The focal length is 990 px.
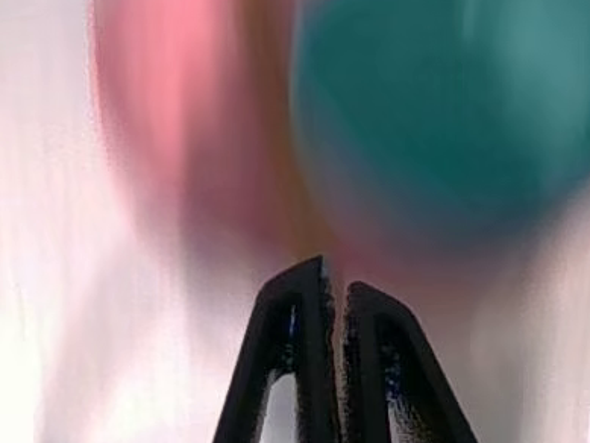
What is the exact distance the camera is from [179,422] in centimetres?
37.6

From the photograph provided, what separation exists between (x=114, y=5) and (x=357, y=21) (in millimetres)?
96

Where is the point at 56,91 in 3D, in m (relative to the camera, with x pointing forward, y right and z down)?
(0.407, -0.098, -0.052)

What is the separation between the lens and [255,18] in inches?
15.77

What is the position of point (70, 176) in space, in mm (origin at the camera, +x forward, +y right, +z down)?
(400, -91, -18)

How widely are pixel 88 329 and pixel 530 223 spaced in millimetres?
174

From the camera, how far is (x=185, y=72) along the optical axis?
1.290 feet

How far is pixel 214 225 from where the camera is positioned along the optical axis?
1.251 ft

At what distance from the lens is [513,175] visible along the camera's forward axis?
14.28 inches

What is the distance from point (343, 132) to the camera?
0.372 metres

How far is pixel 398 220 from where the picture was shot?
36.7 cm

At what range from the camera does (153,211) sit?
1.241ft

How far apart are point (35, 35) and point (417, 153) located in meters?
0.166

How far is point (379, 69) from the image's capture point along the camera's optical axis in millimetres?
375

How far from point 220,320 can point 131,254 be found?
4.6 centimetres

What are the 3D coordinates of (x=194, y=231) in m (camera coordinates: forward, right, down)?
(0.380, -0.038, 0.004)
